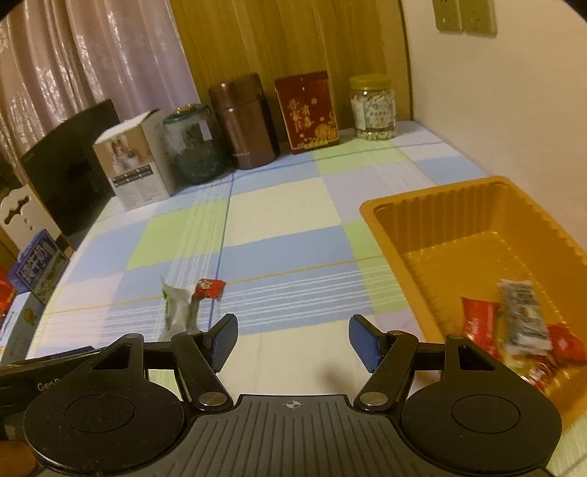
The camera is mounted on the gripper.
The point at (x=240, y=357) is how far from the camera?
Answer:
25.1 centimeters
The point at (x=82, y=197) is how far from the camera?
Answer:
70.1 centimeters
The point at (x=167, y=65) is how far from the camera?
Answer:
106.7 centimeters
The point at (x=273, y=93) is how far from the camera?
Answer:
53.6 centimeters
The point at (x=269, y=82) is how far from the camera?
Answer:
52.0 centimeters
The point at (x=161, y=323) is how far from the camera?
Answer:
30.2 centimeters
